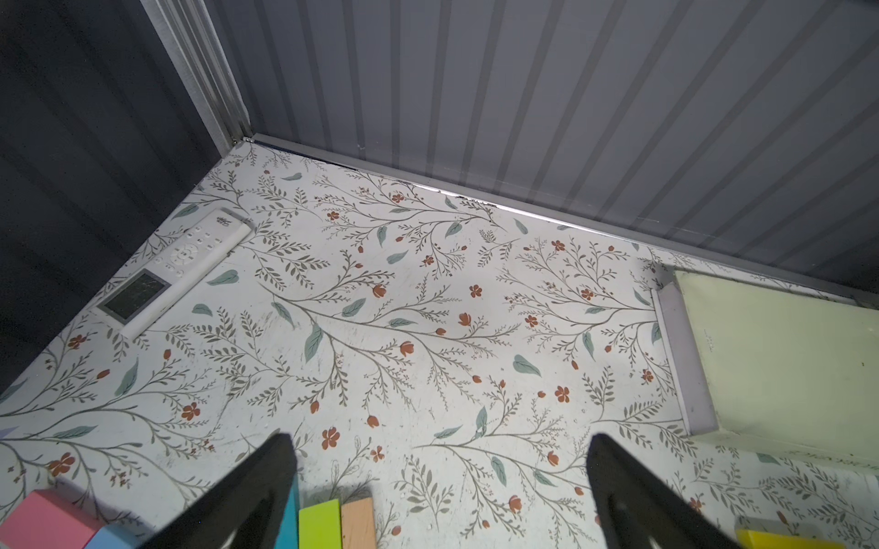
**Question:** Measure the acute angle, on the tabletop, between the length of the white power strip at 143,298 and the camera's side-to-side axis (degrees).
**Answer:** 63

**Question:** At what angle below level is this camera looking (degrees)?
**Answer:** 56

